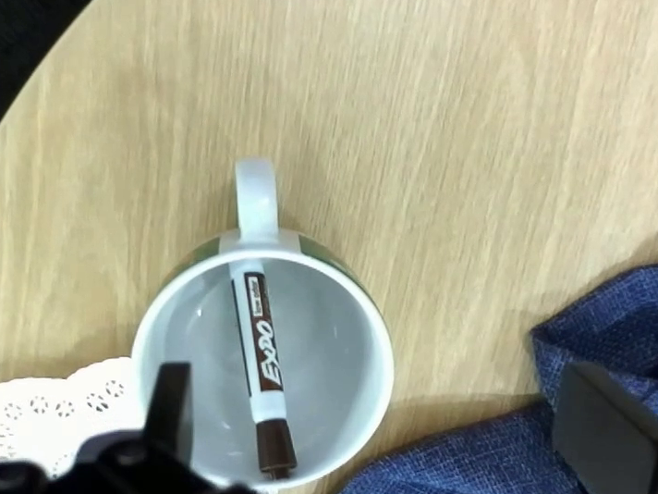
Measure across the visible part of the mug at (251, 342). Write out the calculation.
Actual span ~ 12.3 cm
Endpoints: (187, 256), (341, 464)
Span in the image = sqrt((341 - 187)**2 + (464 - 256)**2) = 259 px
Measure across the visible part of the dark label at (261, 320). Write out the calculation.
Actual span ~ 6.3 cm
Endpoints: (255, 272), (271, 391)
Span in the image = sqrt((271 - 255)**2 + (391 - 272)**2) = 120 px
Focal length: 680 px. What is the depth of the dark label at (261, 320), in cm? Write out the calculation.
Depth = focal length * actual span / span in the image = 680 * 6.3 / 120 = 35.7 cm
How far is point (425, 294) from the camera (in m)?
0.388
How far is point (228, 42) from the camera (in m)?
0.343
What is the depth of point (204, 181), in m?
0.367
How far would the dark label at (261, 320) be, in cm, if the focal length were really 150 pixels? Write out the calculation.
Depth = focal length * actual span / span in the image = 150 * 6.3 / 120 = 7.9 cm
